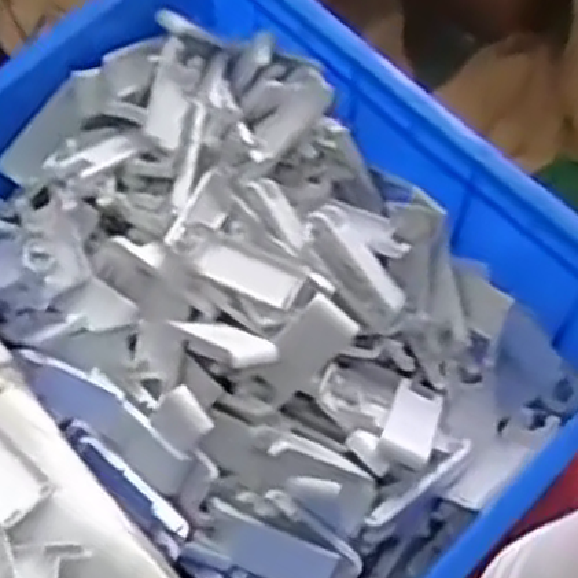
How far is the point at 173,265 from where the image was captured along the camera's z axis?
741 mm

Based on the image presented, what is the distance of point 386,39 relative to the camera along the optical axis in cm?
163.9

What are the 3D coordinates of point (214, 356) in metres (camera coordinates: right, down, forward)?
(-0.052, 0.047, 0.703)

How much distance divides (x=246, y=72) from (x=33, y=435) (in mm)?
365

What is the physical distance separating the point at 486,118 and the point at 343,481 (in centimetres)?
86.7

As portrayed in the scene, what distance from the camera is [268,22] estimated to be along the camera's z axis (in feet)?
2.82

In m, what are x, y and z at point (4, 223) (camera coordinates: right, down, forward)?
(-0.237, -0.055, 0.832)

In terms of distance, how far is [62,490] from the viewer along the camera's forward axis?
60.9 cm

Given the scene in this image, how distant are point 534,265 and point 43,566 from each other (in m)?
0.45

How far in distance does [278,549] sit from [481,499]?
0.513ft

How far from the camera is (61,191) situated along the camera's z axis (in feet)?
2.64

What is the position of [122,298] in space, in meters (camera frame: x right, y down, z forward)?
(-0.127, 0.007, 0.764)

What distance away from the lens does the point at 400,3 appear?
1563mm

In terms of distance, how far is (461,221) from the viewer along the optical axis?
843mm

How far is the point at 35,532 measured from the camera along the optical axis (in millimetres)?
594

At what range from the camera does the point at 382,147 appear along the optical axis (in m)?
0.84

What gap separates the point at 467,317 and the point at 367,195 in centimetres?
13.5
